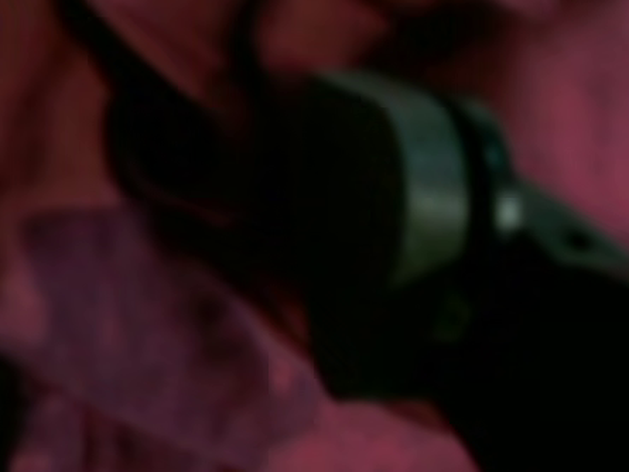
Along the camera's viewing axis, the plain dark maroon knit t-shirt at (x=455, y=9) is 12.7 cm out.
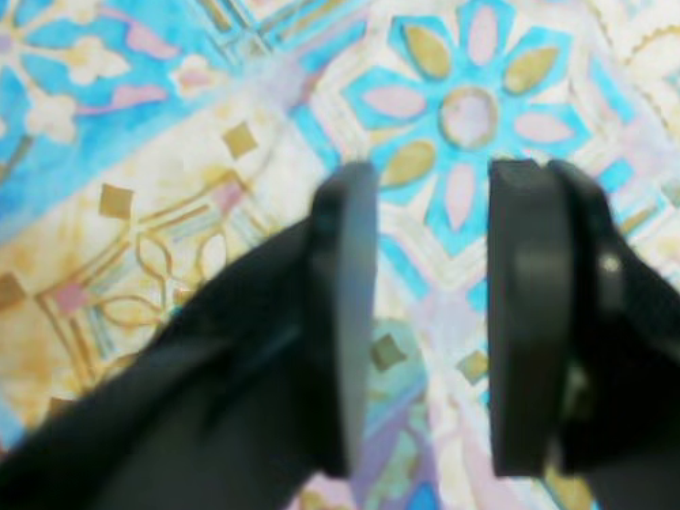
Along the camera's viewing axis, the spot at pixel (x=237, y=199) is 19.8 cm out.
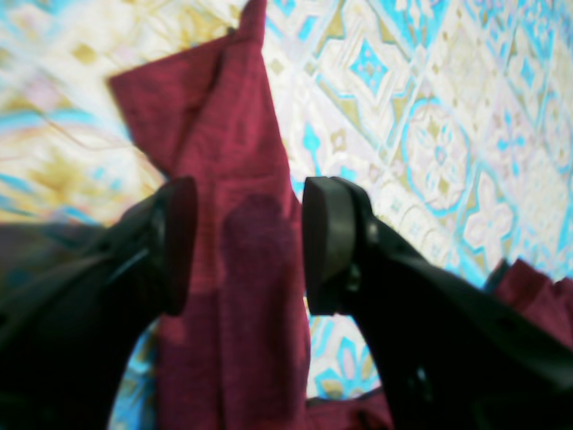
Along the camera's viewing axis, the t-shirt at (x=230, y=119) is 15.2 cm out.
